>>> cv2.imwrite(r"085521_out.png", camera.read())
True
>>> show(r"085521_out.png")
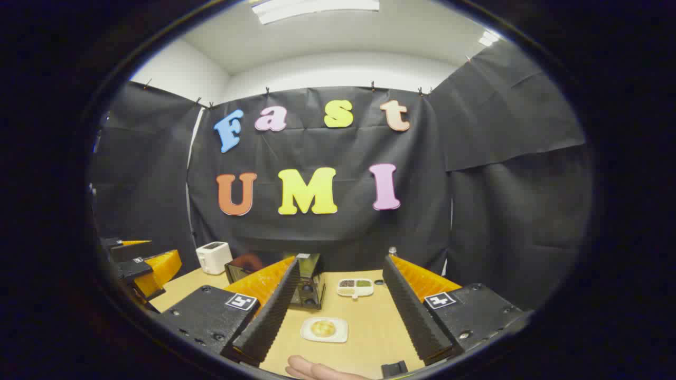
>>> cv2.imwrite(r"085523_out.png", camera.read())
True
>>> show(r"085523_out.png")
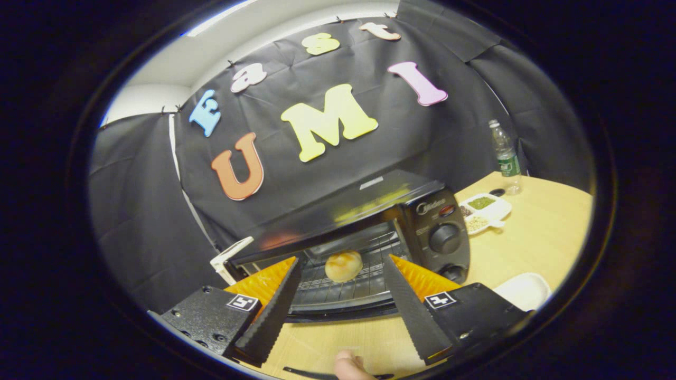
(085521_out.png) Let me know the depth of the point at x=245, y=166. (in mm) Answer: The camera is 988 mm from the point at x=245, y=166.
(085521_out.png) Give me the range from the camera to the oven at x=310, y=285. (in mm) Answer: Looks like 470 mm.
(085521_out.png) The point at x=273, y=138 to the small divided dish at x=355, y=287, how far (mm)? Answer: ~1088 mm
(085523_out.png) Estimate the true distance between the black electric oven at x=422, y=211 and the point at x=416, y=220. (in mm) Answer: About 12 mm.
